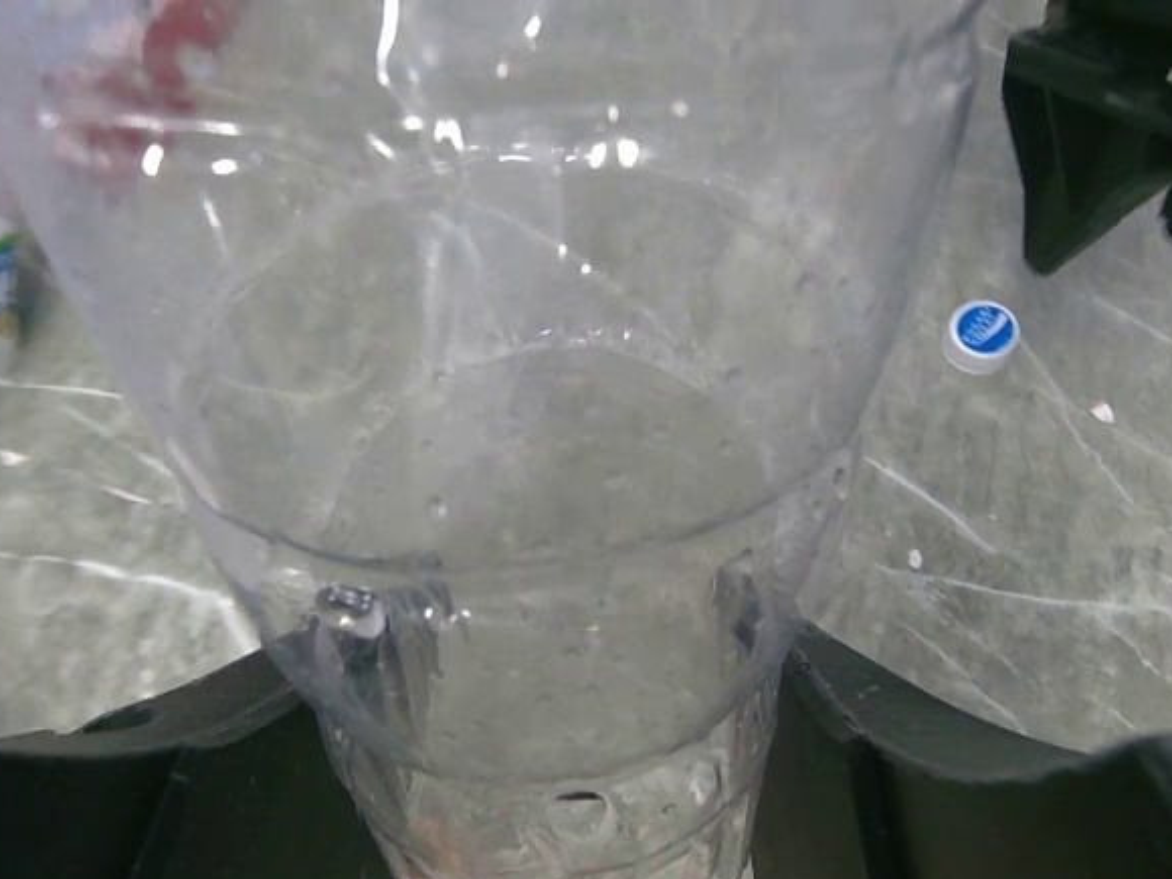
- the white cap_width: 1.2 inches
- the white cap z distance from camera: 13.8 inches
